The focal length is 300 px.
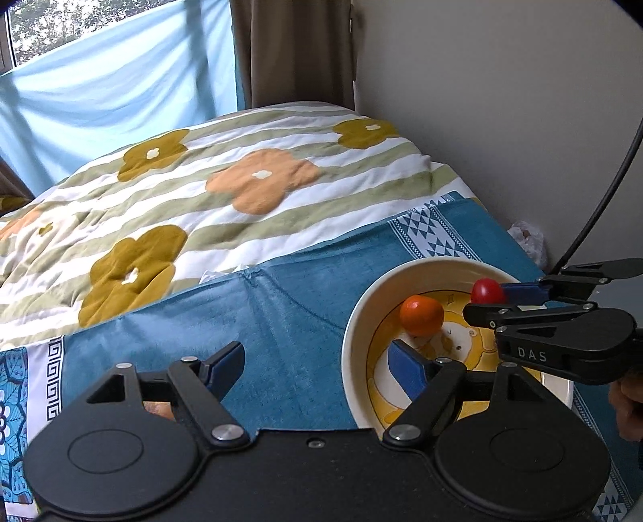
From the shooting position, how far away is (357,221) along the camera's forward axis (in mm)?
625

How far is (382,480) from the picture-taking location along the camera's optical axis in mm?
47

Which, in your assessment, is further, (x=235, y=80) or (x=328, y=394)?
(x=235, y=80)

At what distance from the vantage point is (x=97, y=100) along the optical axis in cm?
90.5

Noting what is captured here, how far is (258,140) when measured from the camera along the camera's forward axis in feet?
2.853

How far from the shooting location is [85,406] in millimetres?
58

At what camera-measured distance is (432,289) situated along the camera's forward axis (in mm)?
266

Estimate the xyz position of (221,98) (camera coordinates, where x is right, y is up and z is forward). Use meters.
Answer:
(-0.465, 0.884, 1.227)

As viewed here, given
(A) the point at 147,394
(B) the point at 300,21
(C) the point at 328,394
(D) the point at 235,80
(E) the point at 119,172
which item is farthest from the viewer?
(D) the point at 235,80

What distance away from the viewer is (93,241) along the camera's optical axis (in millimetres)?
634

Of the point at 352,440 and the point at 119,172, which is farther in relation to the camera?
the point at 119,172

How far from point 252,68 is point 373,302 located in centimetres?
128.2

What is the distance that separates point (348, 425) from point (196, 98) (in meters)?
1.493

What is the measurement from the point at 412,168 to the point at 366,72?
0.733m

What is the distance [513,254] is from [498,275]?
0.262ft

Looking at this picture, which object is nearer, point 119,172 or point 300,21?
point 119,172

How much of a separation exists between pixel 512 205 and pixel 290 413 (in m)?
0.889

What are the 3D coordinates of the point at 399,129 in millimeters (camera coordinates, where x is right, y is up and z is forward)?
(340, 611, 1092)

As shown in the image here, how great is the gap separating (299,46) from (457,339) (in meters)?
1.366

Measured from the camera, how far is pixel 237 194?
0.697 meters

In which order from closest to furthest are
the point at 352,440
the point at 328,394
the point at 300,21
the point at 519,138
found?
the point at 352,440, the point at 328,394, the point at 519,138, the point at 300,21

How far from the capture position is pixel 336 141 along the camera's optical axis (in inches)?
34.24

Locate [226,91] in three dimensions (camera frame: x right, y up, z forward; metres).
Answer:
(-0.442, 0.915, 1.213)
